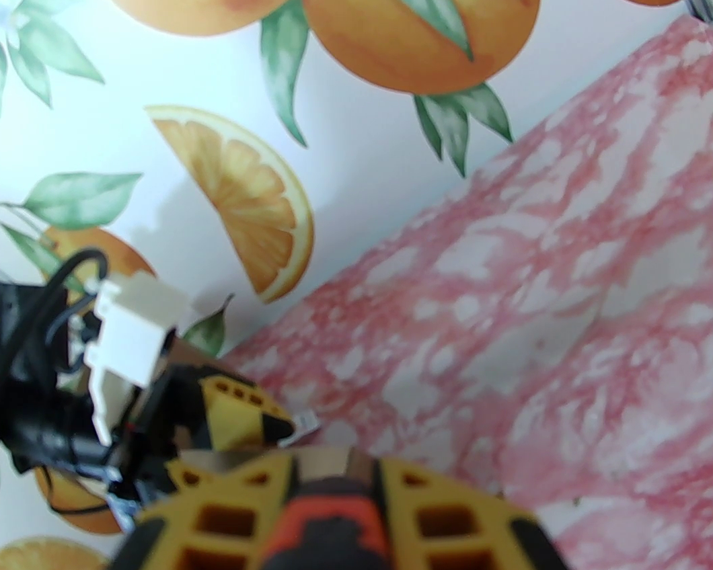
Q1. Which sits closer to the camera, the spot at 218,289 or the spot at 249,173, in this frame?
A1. The spot at 249,173

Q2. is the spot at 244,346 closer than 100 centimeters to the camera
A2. Yes

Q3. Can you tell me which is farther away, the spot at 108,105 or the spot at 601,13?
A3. The spot at 108,105

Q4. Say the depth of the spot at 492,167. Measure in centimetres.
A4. Approx. 51.2 centimeters

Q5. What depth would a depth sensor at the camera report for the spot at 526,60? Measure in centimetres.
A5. Approx. 44.7 centimeters

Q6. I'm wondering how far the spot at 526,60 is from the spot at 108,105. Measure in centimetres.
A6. Approx. 52.8 centimeters

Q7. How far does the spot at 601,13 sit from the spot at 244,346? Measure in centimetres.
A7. Approx. 74.2 centimeters

